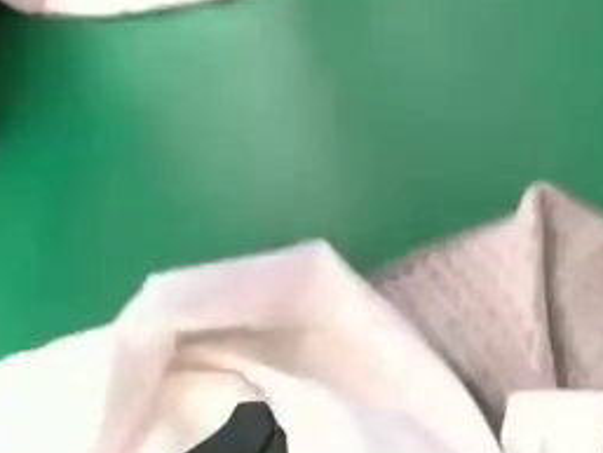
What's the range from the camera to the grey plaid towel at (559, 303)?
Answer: 23.2 cm
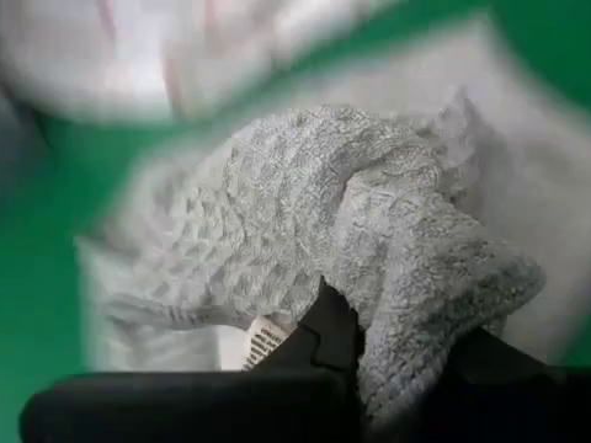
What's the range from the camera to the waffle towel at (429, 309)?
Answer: 6.5 cm
